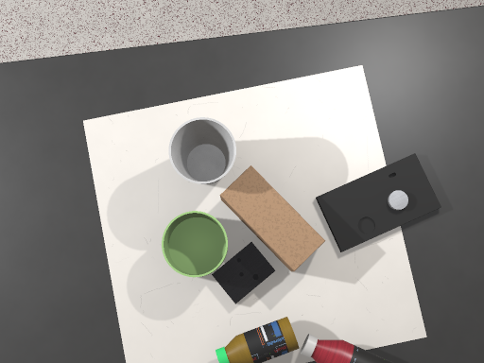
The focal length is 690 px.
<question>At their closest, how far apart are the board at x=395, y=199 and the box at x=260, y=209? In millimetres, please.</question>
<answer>21</answer>
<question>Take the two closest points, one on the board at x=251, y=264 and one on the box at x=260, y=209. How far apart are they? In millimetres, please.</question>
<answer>11</answer>
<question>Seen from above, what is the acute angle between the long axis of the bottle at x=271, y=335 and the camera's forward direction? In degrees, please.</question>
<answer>69</answer>
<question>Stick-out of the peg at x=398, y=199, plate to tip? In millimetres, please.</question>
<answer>9</answer>
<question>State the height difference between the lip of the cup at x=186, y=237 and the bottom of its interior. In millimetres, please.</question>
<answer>58</answer>
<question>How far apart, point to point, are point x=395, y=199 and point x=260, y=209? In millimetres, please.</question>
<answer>199</answer>
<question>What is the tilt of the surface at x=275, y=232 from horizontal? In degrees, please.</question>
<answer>0</answer>
